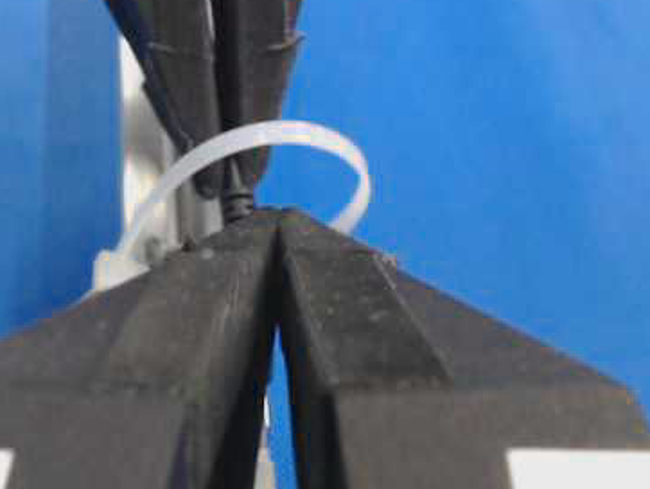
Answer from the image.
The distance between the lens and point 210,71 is 20.3 cm.
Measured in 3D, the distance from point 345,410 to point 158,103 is 14.7 cm.
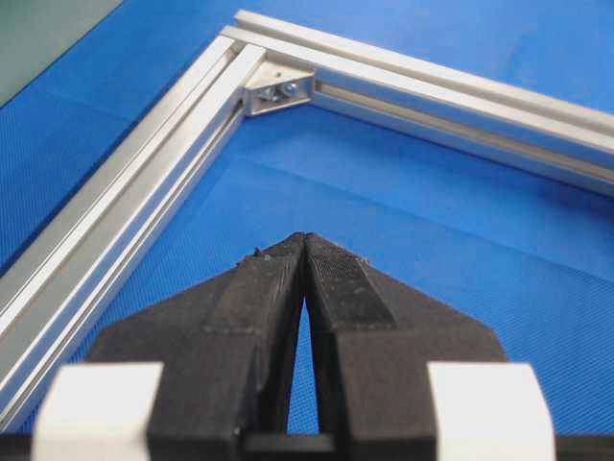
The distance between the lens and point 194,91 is 31.0 cm.
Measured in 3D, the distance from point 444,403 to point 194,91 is 27.1 cm.
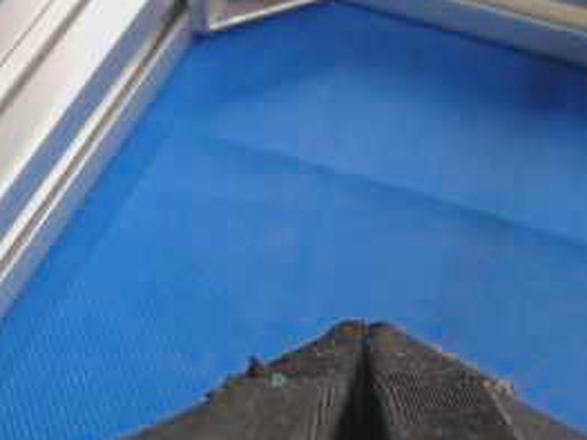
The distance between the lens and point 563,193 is 30.1 cm.
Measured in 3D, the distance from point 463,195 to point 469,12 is 5.0 cm.
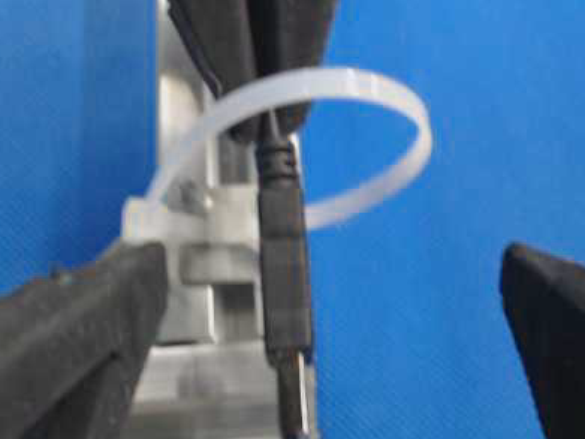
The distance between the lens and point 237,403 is 17.0 cm.
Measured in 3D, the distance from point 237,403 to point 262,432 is 0.7 cm.
